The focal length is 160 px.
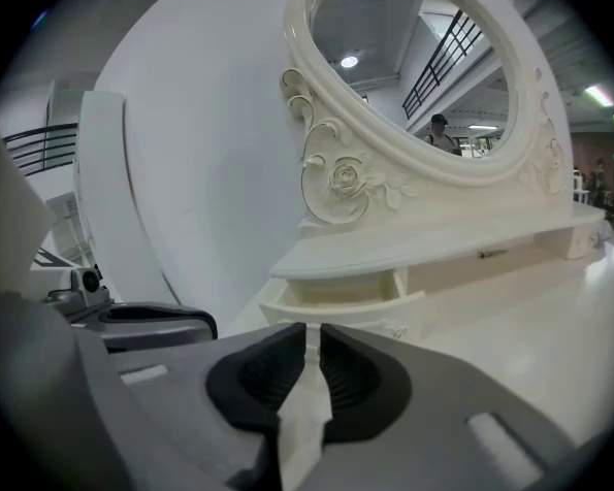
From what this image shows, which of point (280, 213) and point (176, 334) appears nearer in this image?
point (176, 334)

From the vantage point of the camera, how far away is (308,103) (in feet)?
0.70

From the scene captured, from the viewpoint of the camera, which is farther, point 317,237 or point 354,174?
point 317,237

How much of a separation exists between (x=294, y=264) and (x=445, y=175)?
0.28 m

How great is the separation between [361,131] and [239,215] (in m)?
0.33

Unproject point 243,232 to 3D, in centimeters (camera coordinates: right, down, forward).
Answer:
(-17.2, -3.5, 40.2)

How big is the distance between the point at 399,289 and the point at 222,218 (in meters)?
0.44

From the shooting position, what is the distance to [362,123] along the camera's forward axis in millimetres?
198

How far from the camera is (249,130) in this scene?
0.30 m

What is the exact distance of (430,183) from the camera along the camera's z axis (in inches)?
8.22

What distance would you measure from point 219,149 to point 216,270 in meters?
0.38

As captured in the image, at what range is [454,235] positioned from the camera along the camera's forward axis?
0.523 feet

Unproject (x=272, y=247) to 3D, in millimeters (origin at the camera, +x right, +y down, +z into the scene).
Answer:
(-87, 4, 391)

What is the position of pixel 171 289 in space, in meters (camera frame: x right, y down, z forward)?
(-0.747, 0.239, 0.689)

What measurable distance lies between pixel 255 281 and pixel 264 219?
200 millimetres

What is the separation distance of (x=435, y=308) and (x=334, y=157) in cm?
28.5

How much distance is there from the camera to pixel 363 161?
0.23 meters

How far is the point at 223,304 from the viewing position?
1.855 feet

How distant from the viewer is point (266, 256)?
40.8cm

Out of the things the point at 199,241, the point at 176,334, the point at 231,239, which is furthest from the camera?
the point at 199,241

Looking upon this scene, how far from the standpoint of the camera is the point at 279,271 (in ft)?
0.67

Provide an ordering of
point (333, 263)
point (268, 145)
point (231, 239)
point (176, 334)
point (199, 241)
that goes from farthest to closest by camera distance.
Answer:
point (199, 241) > point (231, 239) > point (268, 145) > point (333, 263) > point (176, 334)

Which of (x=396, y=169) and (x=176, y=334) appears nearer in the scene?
(x=176, y=334)
